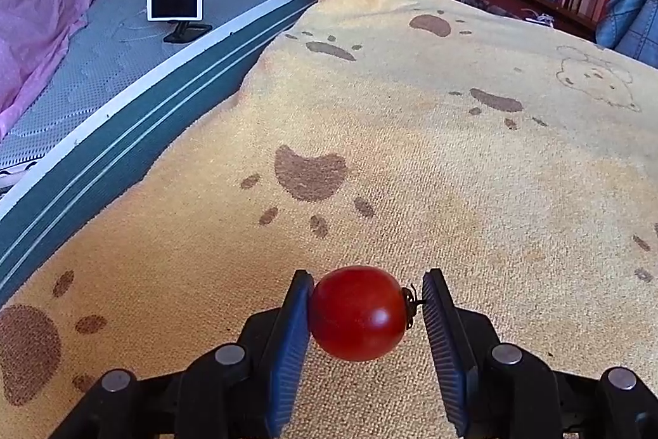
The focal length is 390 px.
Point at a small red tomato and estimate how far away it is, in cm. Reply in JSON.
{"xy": [357, 313], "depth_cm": 10.2}
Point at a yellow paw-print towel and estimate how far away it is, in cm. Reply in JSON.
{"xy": [499, 169], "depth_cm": 22.6}
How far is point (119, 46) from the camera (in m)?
1.09
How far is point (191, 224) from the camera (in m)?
0.17
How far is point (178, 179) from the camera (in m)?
0.18
